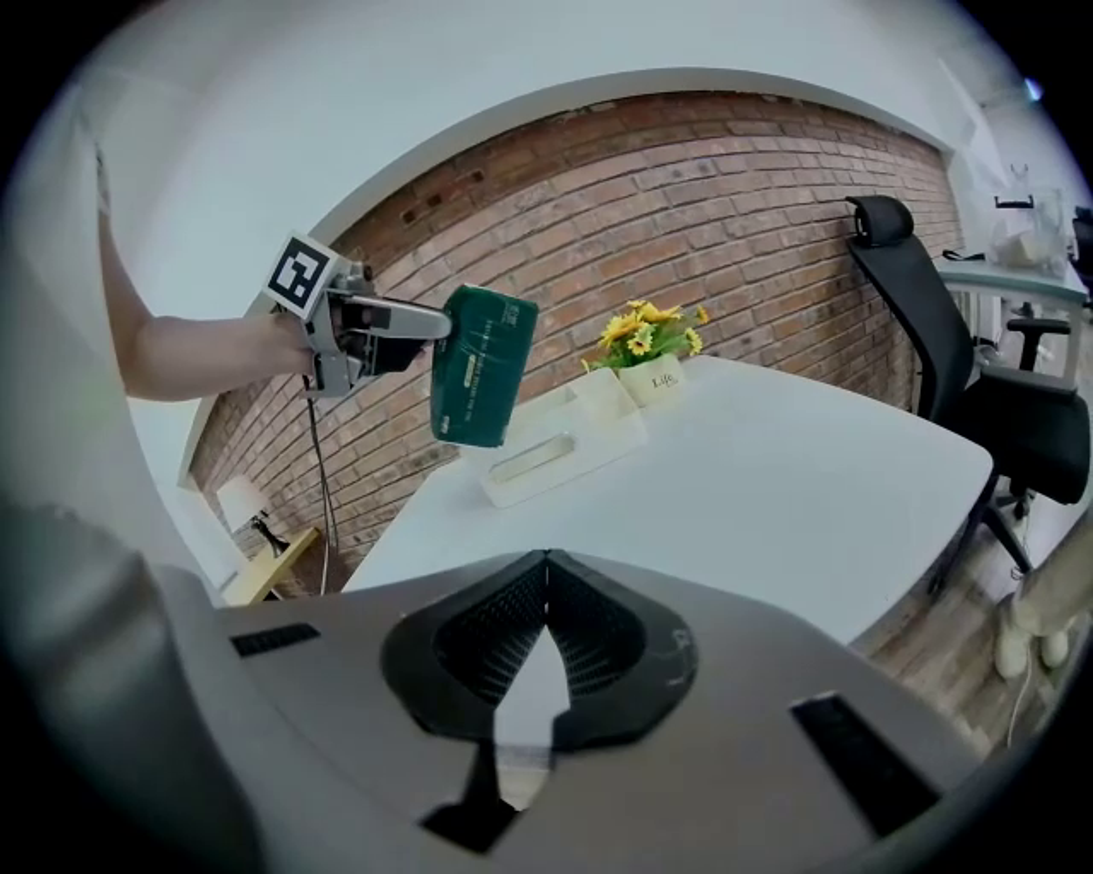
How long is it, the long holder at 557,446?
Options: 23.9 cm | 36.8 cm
23.9 cm
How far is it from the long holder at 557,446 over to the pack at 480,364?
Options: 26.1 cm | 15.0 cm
15.0 cm
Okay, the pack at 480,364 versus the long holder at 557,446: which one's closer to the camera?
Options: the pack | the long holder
the pack
